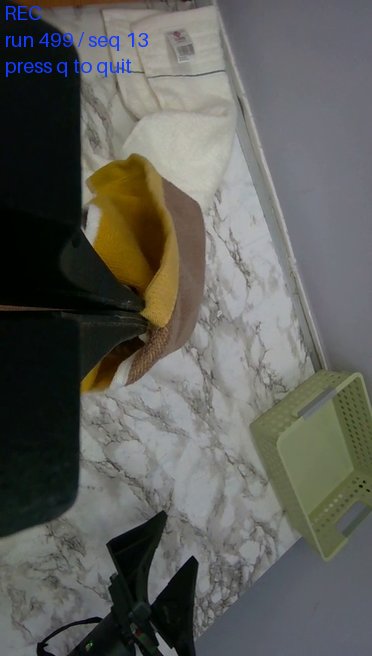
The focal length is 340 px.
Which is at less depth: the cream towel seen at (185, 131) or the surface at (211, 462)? The cream towel seen at (185, 131).
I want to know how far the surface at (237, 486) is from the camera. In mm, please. About 594 mm.
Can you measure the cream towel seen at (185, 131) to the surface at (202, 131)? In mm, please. About 23 mm.
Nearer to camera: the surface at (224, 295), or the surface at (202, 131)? The surface at (202, 131).
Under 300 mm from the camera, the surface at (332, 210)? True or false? False.
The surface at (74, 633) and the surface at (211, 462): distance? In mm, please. About 319 mm.
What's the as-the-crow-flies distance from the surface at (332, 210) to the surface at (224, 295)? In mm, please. About 199 mm.
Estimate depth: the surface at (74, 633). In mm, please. About 493 mm.
